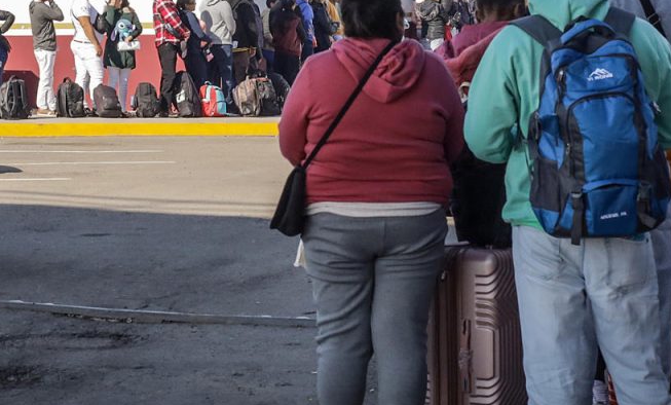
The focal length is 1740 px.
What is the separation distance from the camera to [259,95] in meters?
23.8

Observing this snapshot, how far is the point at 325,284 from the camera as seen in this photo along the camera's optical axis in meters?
5.46

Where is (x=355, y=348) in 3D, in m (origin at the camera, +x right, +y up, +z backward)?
(0.06, -0.46, -5.45)

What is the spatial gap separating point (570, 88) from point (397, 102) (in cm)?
82

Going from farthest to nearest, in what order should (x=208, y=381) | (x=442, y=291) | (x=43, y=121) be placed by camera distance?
(x=43, y=121)
(x=208, y=381)
(x=442, y=291)

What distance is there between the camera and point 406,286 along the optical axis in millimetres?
5384

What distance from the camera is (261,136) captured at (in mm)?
21507

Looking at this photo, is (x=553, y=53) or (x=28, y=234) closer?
(x=553, y=53)

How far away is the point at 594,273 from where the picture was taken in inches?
189

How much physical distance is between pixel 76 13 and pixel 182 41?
1.61 metres

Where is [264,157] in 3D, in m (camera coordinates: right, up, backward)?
(-0.74, 0.46, -18.03)

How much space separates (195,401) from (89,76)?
56.8ft

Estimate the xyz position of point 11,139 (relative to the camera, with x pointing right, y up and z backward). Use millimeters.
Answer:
(-4009, 780, -21407)

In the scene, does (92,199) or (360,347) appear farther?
(92,199)

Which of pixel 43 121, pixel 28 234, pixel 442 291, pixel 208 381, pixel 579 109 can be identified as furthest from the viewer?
pixel 43 121

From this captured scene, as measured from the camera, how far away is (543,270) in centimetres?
489

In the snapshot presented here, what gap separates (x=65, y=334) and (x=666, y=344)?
4.25 m

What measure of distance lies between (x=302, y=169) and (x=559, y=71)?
41.1 inches

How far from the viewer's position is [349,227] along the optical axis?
536 cm

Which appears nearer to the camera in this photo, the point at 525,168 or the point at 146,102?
the point at 525,168

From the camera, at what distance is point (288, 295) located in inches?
383

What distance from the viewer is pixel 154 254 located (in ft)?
36.7

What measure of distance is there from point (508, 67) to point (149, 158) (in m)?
13.2
